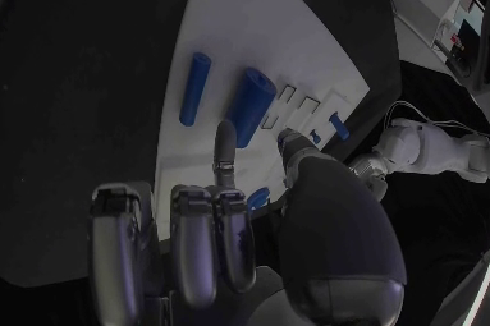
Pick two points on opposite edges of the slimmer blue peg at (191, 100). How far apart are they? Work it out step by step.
True span ~ 5.0 cm
Opposite edges: (185, 126), (203, 54)
Span in the image = sqrt((203 - 185)**2 + (126 - 54)**2) = 74 px
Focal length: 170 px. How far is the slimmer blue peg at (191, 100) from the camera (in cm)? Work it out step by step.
Distance from the camera = focal length * true span / span in the image = 170 * 5.0 / 74 = 11.5 cm
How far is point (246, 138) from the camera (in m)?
0.17
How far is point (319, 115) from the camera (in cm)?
27.5
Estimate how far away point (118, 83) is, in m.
0.10
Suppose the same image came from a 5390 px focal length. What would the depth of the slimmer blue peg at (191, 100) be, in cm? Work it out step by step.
Distance from the camera = focal length * true span / span in the image = 5390 * 5.0 / 74 = 364.2 cm
